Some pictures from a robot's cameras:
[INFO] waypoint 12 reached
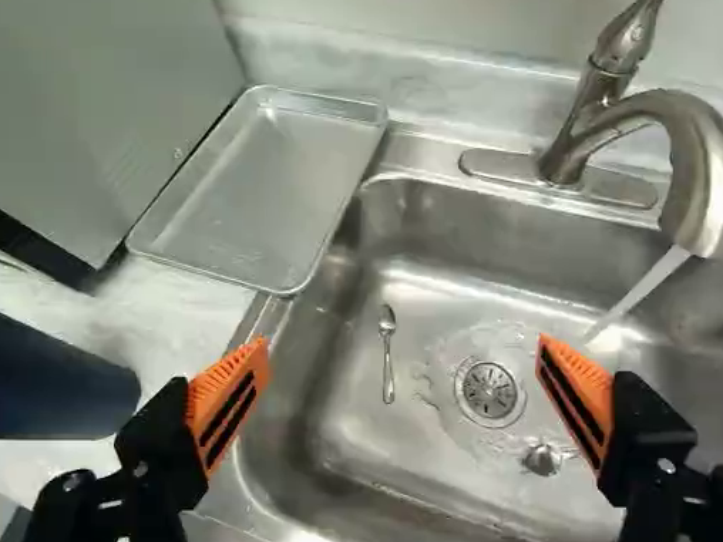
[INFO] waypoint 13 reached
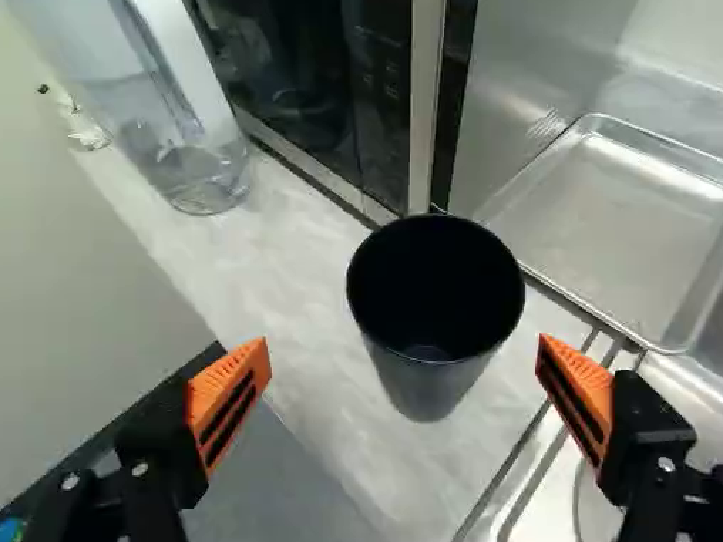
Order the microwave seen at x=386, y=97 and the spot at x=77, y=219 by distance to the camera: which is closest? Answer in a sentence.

Out of the microwave seen at x=386, y=97 and the spot at x=77, y=219, closest to the camera is the microwave seen at x=386, y=97.

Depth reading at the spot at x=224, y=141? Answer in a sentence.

As far as I can tell, the spot at x=224, y=141 is 31.3 centimeters from the camera.

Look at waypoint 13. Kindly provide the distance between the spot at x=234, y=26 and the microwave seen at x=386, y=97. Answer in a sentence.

The direct distance between the spot at x=234, y=26 and the microwave seen at x=386, y=97 works out to 21.3 centimeters.

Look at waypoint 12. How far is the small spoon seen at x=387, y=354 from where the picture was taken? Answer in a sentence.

The picture puts the small spoon seen at x=387, y=354 at a depth of 56.5 centimeters.

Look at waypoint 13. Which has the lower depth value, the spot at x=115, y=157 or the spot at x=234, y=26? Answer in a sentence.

Between the spot at x=234, y=26 and the spot at x=115, y=157, the nearer to the camera turns out to be the spot at x=234, y=26.

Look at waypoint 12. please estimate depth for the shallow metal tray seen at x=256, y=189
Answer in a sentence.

The distance from the camera to the shallow metal tray seen at x=256, y=189 is 48.4 centimeters.

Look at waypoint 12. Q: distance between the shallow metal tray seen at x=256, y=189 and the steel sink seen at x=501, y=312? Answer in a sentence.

The 3D distance between the shallow metal tray seen at x=256, y=189 and the steel sink seen at x=501, y=312 comes to 43.1 centimeters.

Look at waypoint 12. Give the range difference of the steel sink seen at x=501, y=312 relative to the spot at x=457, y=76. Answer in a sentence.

Measured from the camera, the steel sink seen at x=501, y=312 sits behind the spot at x=457, y=76 by 11.2 centimeters.

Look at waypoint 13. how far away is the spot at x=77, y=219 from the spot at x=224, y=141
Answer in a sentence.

The spot at x=224, y=141 and the spot at x=77, y=219 are 64.9 centimeters apart.

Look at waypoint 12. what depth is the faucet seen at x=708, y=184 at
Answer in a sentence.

Along the camera's viewing axis, the faucet seen at x=708, y=184 is 18.5 centimeters out.

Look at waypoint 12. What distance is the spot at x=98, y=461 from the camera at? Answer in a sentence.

From where the picture was taken, the spot at x=98, y=461 is about 34.5 centimeters away.

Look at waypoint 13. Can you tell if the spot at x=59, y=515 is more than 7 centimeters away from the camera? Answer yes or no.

Yes

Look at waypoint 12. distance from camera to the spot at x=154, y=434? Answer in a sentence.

Relative to the camera, the spot at x=154, y=434 sits at a depth of 11.9 centimeters.

